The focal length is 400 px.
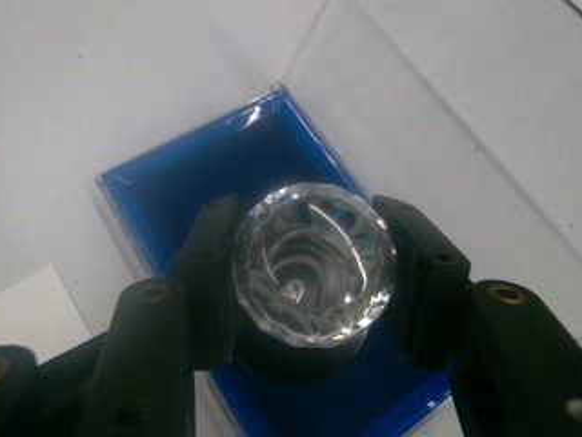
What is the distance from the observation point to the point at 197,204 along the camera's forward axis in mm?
149

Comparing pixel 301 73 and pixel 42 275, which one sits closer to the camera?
pixel 42 275

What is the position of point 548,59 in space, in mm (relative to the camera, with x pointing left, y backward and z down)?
(-140, -220, -87)

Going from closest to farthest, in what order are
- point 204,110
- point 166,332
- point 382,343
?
point 166,332 < point 382,343 < point 204,110

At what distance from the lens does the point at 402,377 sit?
0.445 ft

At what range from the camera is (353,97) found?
0.19 meters

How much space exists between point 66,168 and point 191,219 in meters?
0.06

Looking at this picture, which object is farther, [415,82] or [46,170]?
[415,82]

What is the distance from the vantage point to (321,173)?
0.16 metres

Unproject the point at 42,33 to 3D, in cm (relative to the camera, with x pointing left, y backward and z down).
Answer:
(12.0, -18.4, -8.9)

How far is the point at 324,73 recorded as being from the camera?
19.7 cm

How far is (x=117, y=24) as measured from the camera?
0.19m

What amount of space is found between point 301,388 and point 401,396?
0.111ft

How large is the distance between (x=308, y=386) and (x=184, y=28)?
175mm

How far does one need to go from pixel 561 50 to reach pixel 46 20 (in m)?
0.27

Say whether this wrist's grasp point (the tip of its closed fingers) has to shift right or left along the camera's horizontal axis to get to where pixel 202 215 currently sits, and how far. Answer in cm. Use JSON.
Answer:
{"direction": "left", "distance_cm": 2.5}

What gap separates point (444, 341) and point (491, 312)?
0.052 feet

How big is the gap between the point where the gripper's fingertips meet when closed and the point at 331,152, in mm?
61

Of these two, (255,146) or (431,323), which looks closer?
(431,323)

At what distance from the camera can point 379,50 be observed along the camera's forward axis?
20.7cm

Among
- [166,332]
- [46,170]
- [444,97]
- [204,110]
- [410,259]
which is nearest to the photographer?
[166,332]

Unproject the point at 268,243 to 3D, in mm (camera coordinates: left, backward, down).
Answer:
(5, -89, 6)

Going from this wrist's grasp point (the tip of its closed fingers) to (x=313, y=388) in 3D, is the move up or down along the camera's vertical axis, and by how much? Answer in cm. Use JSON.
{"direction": "down", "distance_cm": 5.0}

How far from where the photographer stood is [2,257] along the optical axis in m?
0.15

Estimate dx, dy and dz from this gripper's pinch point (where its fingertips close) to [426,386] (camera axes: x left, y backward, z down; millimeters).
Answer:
(-42, -23, 50)

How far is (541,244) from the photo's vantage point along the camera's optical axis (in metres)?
0.18

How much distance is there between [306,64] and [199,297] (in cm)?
15.5
